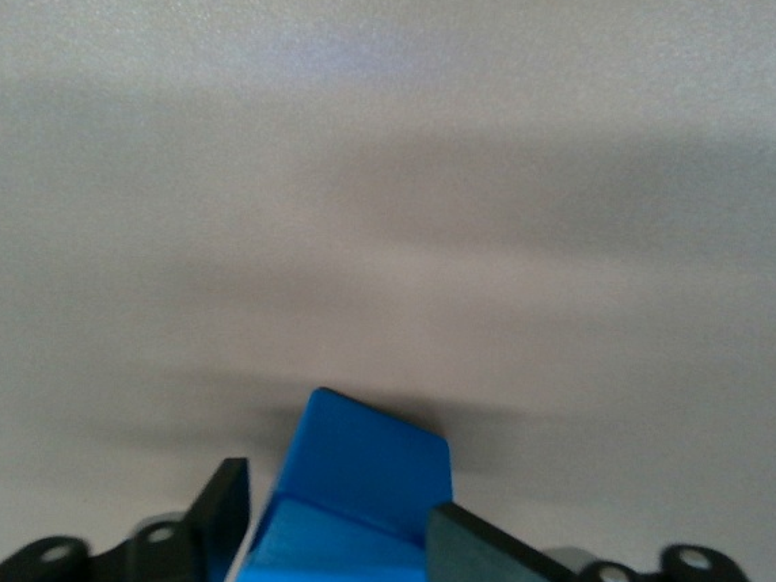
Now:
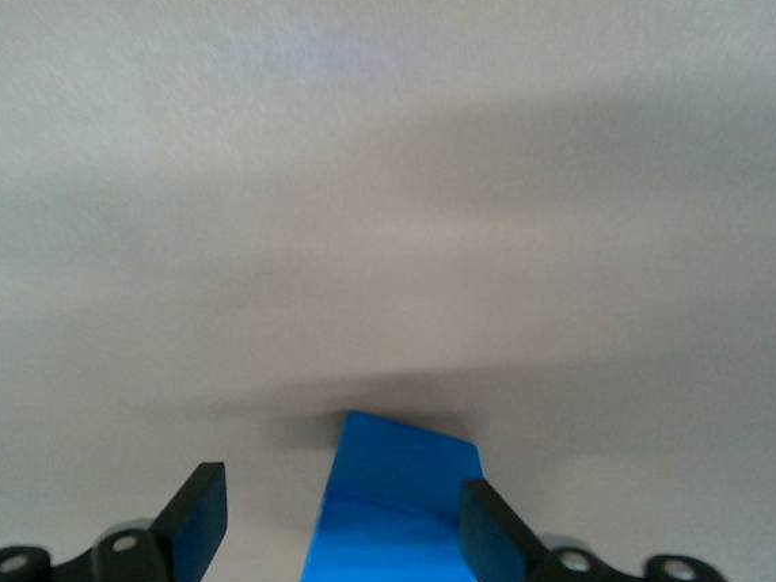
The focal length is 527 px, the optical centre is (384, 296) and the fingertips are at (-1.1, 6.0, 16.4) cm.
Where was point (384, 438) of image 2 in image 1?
[352, 426]
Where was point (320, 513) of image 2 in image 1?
[266, 512]
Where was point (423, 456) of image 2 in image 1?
[392, 451]
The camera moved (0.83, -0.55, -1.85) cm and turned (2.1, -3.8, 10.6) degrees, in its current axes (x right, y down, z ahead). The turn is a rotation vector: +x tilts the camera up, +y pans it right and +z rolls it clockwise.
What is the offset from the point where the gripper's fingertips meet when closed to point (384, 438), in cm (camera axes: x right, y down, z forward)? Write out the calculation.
In image 1: (352, 426)
Lens distortion: small
With the camera's turn undone = (352, 426) rotated by (-2.1, 3.8, -10.6) degrees = (413, 447)
Shift in x = 413 - 384 = 29 px
Pixels from centre = 413 - 384 = 29 px
Depth = (focal length * move right - pixels from centre * move ahead) / shift = (527 * 0.83 - 29 * (-1.85)) / 29 = (437.41 - (-53.65)) / 29 = 491.06 / 29 = 16.9 cm
Right of the camera = (x - centre x) * depth / focal length = (384 - 384) * 16.9 / 527 = 0.0 cm
Down from the camera = (y - centre y) * depth / focal length = (438 - 296) * 16.9 / 527 = 4.6 cm
From the fingertips = (right, down, depth) - fingertips = (0.0, 4.6, 16.9) - (-1.1, 6.0, 16.4) = (1.1, -1.4, 0.5) cm
Between the fingers? maybe
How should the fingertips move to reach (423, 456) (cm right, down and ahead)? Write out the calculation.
In image 1: (392, 451)
Lens distortion: small
With the camera's turn undone = (392, 451) rotated by (-2.1, 3.8, -10.6) degrees = (458, 466)
Shift in x = 458 - 423 = 35 px
Pixels from centre = 458 - 384 = 74 px
Depth = (focal length * move right - pixels from centre * move ahead) / shift = (527 * 0.83 - 74 * (-1.85)) / 35 = (437.41 - (-136.9)) / 35 = 574.31 / 35 = 16.4 cm
Right of the camera = (x - centre x) * depth / focal length = (423 - 384) * 16.4 / 527 = 1.2 cm
Down from the camera = (y - centre y) * depth / focal length = (456 - 296) * 16.4 / 527 = 5.0 cm
From the fingertips = (right, down, depth) - fingertips = (1.2, 5.0, 16.4) - (-1.1, 6.0, 16.4) = (2.3, -1.0, 0.0) cm
Between the fingers? maybe
